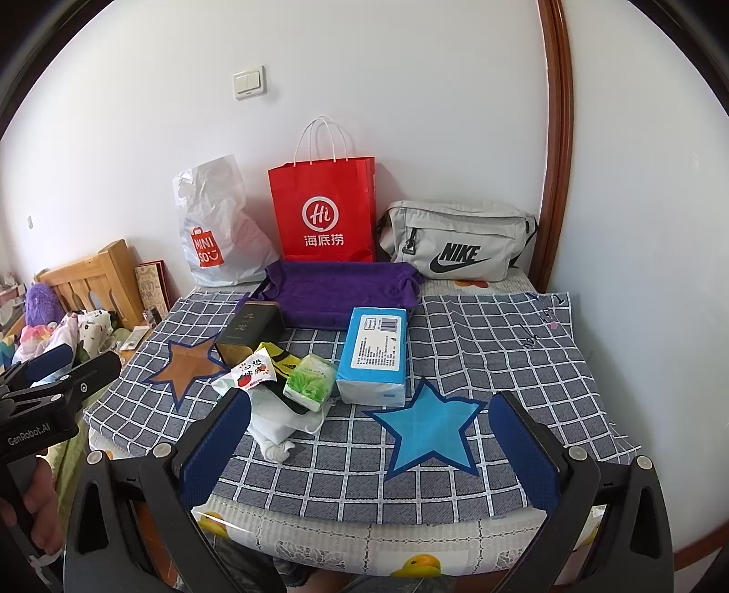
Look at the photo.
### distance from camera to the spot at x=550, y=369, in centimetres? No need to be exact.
Around 40 cm

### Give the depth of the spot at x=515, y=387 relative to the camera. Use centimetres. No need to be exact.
Around 38 cm

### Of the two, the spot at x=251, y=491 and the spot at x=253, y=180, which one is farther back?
The spot at x=253, y=180

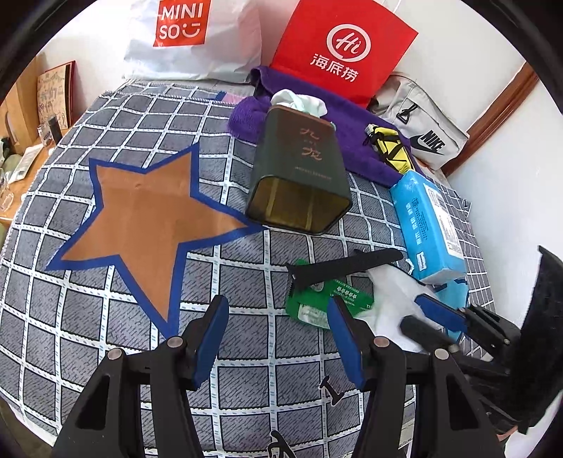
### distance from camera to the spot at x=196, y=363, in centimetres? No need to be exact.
Around 7 cm

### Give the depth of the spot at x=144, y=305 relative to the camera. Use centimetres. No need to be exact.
Around 13 cm

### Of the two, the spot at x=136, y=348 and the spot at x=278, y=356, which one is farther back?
The spot at x=278, y=356

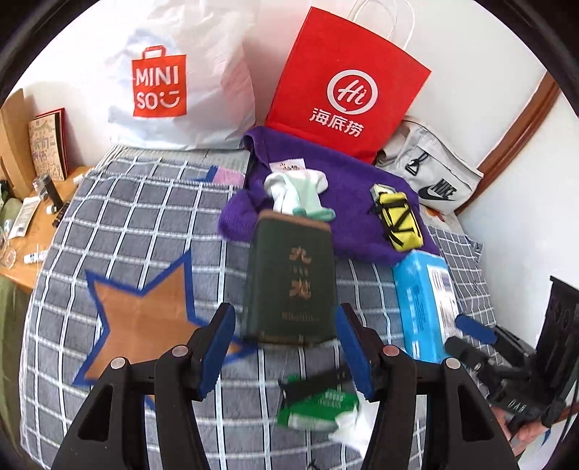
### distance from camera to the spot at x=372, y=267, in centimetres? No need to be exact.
Around 31 cm

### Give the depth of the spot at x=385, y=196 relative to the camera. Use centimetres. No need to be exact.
Around 34 cm

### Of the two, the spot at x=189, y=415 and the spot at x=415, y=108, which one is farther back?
The spot at x=415, y=108

